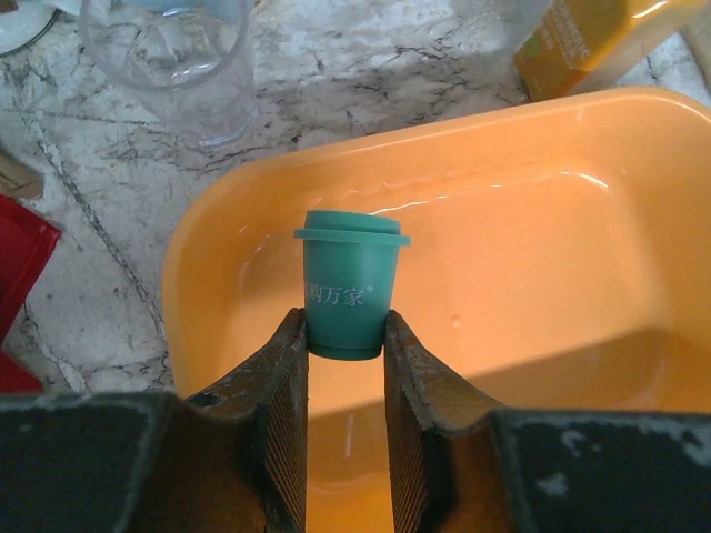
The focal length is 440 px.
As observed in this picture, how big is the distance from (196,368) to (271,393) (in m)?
0.10

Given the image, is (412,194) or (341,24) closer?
(412,194)

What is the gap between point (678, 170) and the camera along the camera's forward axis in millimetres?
201

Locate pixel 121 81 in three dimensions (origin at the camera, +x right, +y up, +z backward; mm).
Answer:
(-87, 70, -161)

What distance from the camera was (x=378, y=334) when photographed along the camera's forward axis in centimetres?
13.2

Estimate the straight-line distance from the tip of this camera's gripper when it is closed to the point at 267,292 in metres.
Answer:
0.08

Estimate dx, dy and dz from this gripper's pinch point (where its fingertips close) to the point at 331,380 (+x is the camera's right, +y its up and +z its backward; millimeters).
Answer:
(-6, -38, -68)

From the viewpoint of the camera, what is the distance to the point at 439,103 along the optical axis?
24.4 cm

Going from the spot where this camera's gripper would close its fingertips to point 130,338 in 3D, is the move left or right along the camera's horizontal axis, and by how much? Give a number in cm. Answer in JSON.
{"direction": "left", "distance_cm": 10.8}

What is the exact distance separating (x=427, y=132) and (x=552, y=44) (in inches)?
3.77

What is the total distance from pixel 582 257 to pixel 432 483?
0.697 ft

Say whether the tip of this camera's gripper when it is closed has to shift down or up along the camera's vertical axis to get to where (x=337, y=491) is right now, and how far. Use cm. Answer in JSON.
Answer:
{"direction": "down", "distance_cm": 9.0}

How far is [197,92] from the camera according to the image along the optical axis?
170mm

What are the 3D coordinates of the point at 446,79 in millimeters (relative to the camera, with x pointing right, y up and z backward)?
(52, 107, -246)

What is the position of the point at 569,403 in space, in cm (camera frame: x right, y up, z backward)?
(11.1, -7.0, -22.4)

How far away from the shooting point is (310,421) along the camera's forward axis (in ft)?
0.71

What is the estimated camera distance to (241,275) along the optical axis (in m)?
0.22

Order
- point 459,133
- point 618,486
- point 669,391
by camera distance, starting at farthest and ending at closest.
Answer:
point 669,391, point 459,133, point 618,486

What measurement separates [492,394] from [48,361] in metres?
0.23

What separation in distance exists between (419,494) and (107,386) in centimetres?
20.5

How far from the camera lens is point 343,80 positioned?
243 mm

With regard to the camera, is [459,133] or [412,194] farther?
[412,194]

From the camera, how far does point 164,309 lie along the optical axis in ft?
0.52

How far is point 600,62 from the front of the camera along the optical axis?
19.5 cm

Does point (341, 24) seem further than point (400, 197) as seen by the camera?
Yes

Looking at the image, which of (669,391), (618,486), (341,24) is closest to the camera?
(618,486)

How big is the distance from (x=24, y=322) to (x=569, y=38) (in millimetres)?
297
